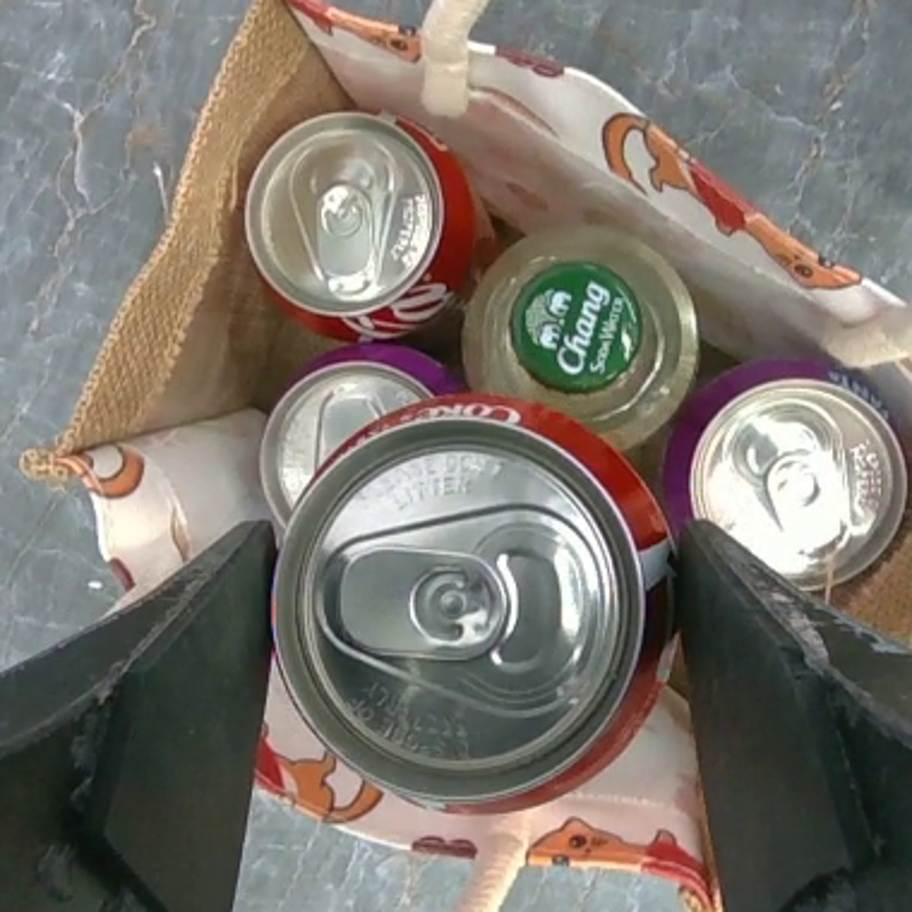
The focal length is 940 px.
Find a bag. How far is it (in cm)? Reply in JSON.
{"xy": [159, 445], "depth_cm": 24.9}
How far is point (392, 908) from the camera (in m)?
0.366
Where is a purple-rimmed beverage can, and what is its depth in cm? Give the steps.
Location: (351, 387)
Opposite edges: (262, 469), (419, 351)
Apparent size = √((419 − 262)² + (469 − 351)²) = 196 px
Physical size ≈ 5.3 cm
Distance from the camera = focal length × physical size ÷ apparent size = 940 × 5.3 ÷ 196 = 25.4 cm
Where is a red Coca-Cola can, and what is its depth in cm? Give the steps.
Location: (368, 224)
Opposite edges: (312, 121), (416, 330)
Apparent size = √((416 − 312)² + (330 − 121)²) = 233 px
Physical size ≈ 6.1 cm
Distance from the camera = focal length × physical size ÷ apparent size = 940 × 6.1 ÷ 233 = 24.6 cm
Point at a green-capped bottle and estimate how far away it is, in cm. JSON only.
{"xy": [582, 320], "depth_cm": 18.9}
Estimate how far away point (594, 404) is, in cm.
21.0
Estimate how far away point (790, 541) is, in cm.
24.0
